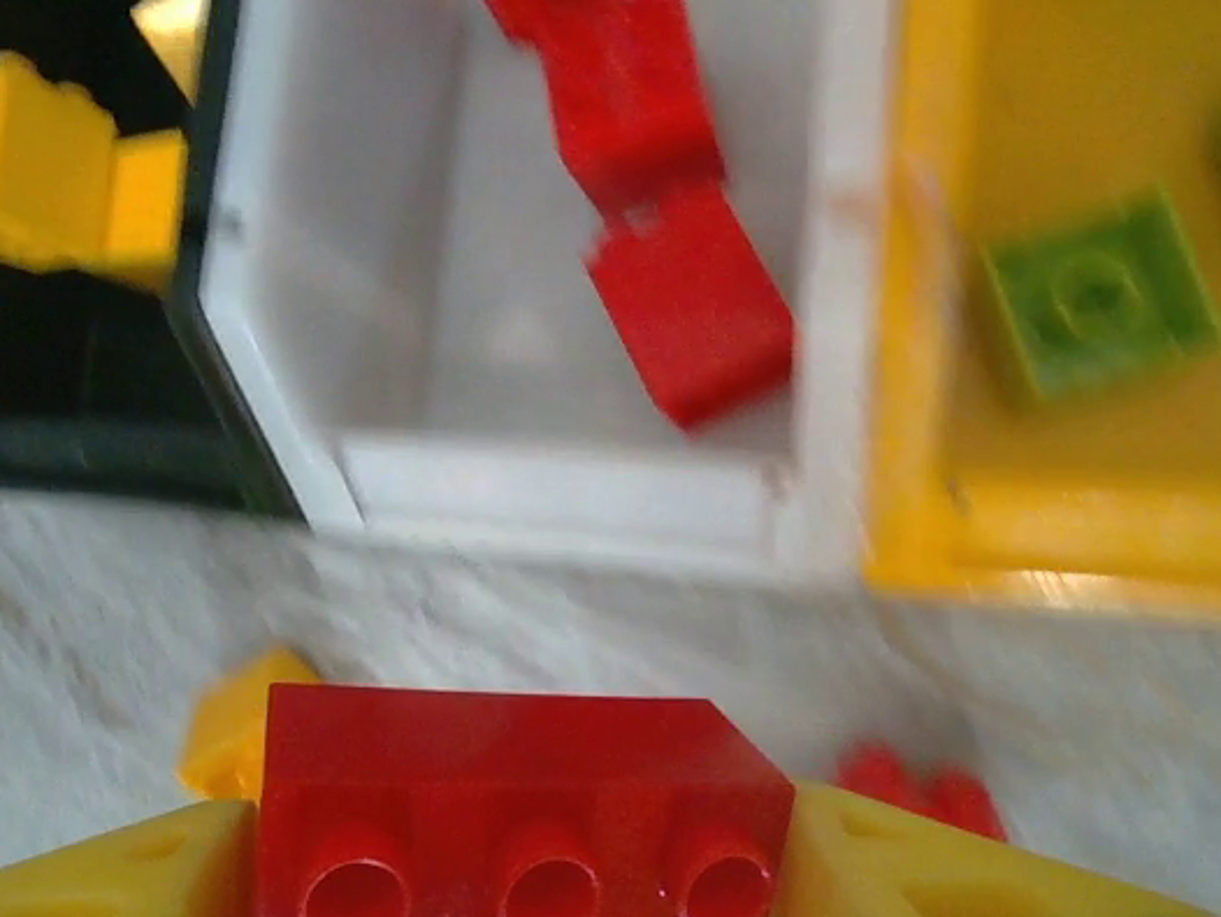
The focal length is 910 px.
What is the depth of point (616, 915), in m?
0.082
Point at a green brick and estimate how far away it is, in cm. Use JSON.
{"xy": [1099, 305], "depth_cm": 16.8}
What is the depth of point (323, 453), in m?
0.197
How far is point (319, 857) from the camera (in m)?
0.074
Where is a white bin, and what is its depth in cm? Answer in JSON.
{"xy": [416, 340], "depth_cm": 23.4}
